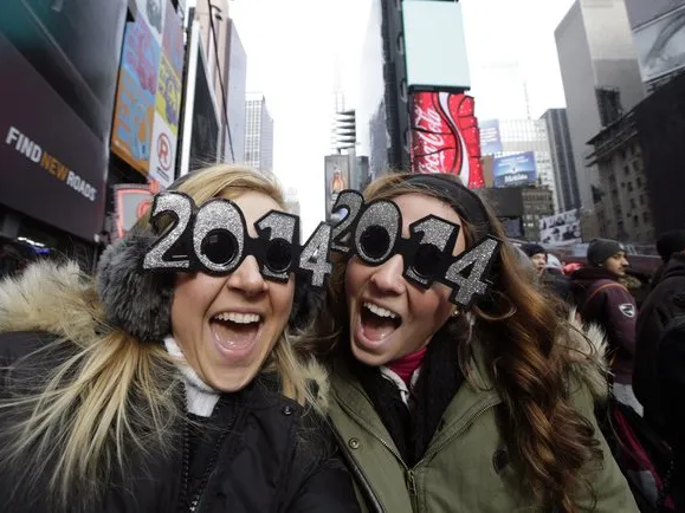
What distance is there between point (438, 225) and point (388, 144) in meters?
34.3

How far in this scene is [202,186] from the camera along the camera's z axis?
169 cm

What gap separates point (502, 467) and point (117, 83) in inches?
549

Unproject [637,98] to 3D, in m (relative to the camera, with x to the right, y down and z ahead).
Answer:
(47.55, -25.51, 62.86)

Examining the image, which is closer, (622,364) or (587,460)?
(587,460)

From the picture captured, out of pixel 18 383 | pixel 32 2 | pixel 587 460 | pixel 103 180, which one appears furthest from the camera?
pixel 103 180

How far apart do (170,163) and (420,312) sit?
16342 millimetres

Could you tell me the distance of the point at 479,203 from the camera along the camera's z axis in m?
1.96

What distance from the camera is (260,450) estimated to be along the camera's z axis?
54.2 inches

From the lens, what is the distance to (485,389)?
63.9 inches

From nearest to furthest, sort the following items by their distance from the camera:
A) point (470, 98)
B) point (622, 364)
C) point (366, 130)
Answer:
1. point (622, 364)
2. point (470, 98)
3. point (366, 130)

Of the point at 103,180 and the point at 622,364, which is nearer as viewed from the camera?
the point at 622,364

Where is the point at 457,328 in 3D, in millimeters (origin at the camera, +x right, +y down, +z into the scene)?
(553, 343, 1903)

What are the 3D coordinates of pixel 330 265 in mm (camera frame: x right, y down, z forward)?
(-51, 39, 1802)

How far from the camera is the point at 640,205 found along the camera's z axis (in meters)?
48.8

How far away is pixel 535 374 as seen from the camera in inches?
63.2

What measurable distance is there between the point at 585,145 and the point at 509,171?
13159 mm

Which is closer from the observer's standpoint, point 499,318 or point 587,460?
point 587,460

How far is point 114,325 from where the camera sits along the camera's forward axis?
151 centimetres

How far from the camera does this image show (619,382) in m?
3.89

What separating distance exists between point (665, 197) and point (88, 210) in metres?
51.5

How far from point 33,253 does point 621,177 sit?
63915mm

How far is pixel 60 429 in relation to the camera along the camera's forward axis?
4.14ft
